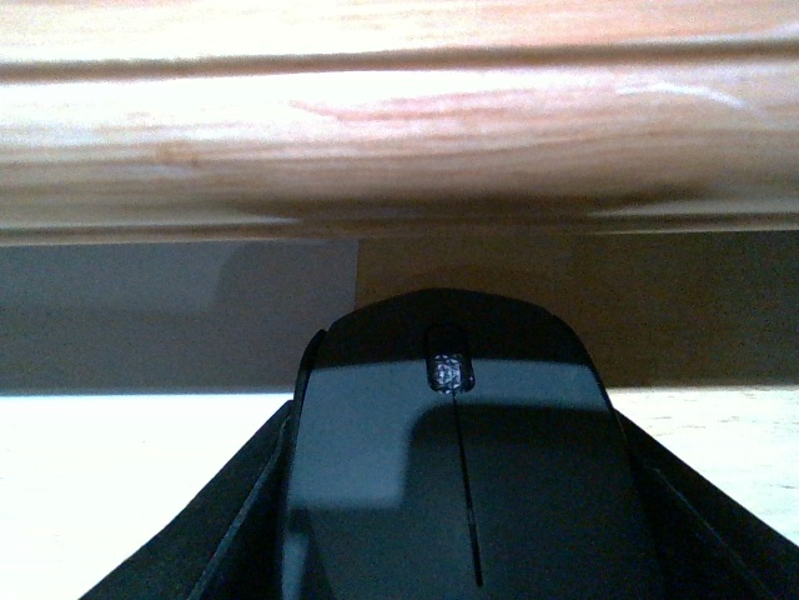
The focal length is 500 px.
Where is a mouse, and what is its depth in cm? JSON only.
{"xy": [458, 459], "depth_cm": 7.7}
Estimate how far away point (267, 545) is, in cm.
7.8
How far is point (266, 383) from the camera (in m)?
0.110
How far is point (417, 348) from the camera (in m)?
0.091
